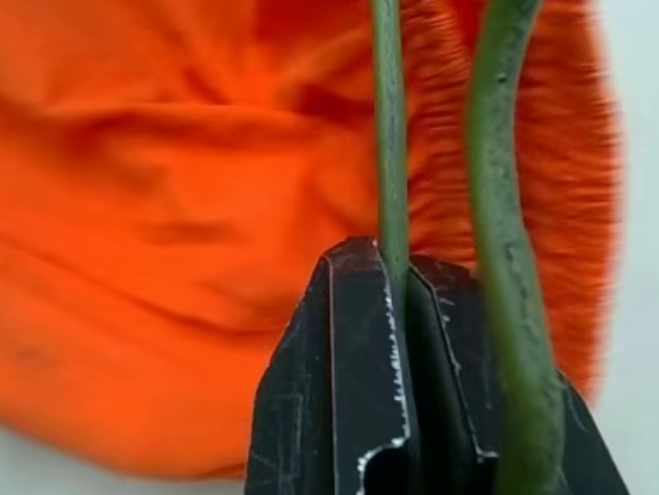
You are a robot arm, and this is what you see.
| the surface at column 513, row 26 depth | 5.7 cm |
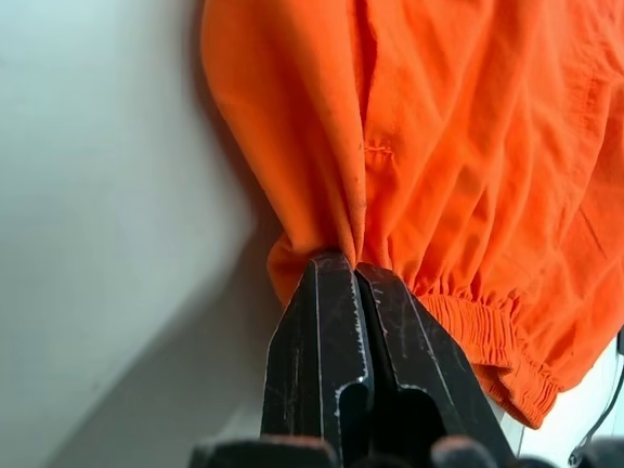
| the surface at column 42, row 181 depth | 6.6 cm |
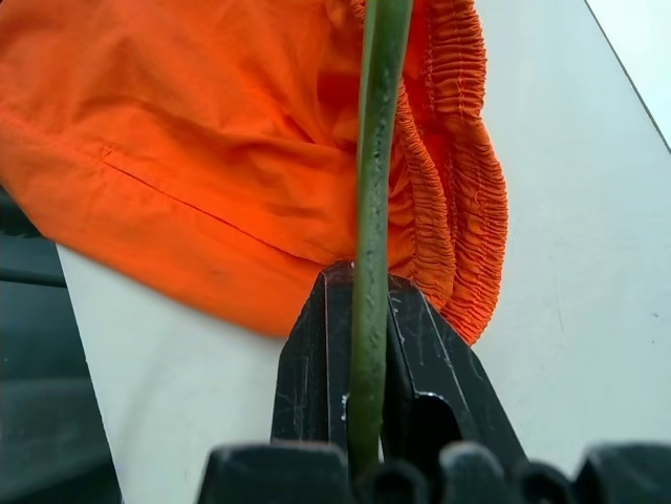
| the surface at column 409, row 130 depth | 9.5 cm |
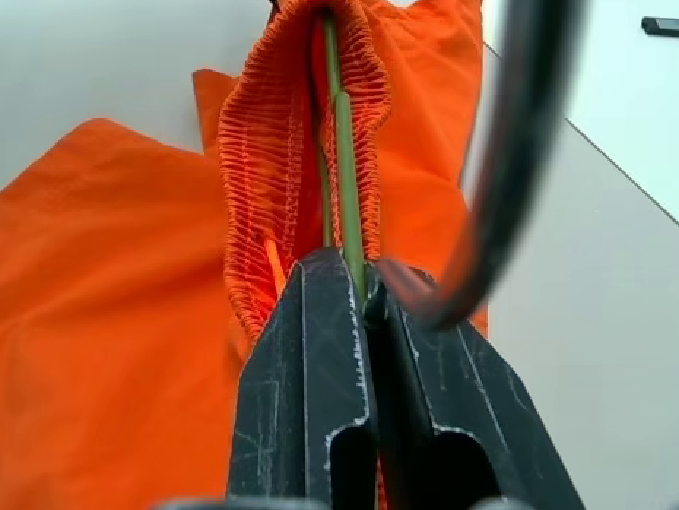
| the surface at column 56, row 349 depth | 23.9 cm |
